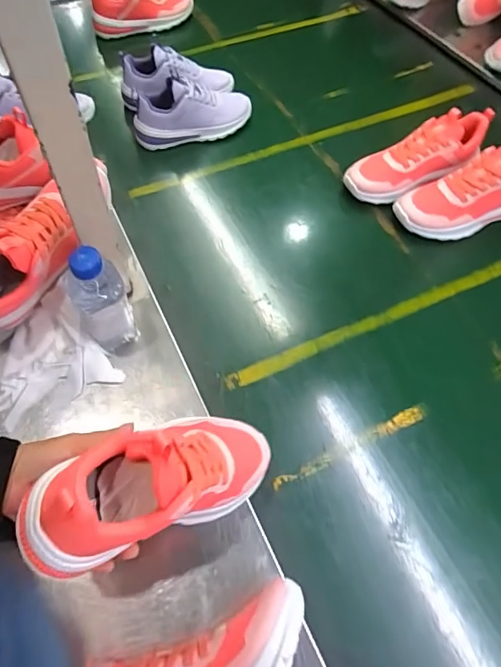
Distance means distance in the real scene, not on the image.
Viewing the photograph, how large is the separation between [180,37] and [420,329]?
796 mm

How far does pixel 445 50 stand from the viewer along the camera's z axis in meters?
0.88

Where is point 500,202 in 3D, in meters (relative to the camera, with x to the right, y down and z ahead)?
(0.361, -0.198, 0.676)

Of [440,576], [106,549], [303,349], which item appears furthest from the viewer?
[303,349]

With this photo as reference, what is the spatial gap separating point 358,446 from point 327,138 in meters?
0.53

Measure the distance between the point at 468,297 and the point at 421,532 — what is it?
1.009 ft

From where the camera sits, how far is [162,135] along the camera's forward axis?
27.89 inches

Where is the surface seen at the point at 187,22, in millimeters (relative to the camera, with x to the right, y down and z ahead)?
(-137, -692, 877)

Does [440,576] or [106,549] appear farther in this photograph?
[440,576]

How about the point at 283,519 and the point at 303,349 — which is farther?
the point at 303,349

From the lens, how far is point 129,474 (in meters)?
0.37

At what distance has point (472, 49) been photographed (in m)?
0.88

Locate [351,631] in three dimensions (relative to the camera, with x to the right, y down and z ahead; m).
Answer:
(0.088, 0.267, 0.491)

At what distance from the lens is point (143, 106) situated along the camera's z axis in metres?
0.67

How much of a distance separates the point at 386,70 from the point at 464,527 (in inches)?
35.11

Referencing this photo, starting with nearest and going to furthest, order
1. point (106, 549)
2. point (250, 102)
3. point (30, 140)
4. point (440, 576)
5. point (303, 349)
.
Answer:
1. point (106, 549)
2. point (30, 140)
3. point (440, 576)
4. point (303, 349)
5. point (250, 102)

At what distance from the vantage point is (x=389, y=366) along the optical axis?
609 millimetres

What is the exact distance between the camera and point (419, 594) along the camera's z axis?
51.7cm

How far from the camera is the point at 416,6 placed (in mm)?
912

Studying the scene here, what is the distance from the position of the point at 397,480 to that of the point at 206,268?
0.34 m

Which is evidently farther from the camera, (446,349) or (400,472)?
(446,349)

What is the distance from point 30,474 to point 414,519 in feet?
1.30

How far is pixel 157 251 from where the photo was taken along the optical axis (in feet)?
2.10
